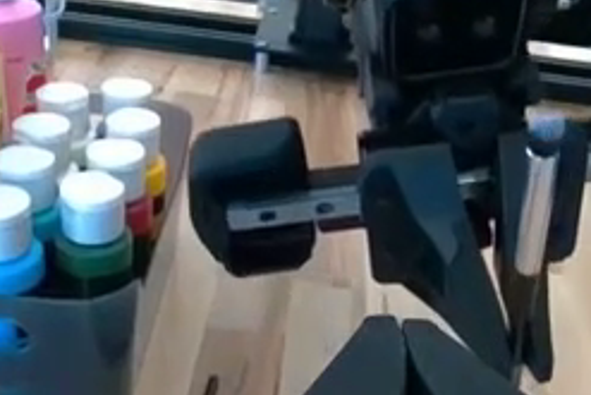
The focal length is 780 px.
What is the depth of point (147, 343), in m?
0.41
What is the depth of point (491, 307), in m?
0.23
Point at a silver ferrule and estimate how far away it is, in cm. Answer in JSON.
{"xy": [539, 163], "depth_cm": 23.6}
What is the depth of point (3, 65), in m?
0.39
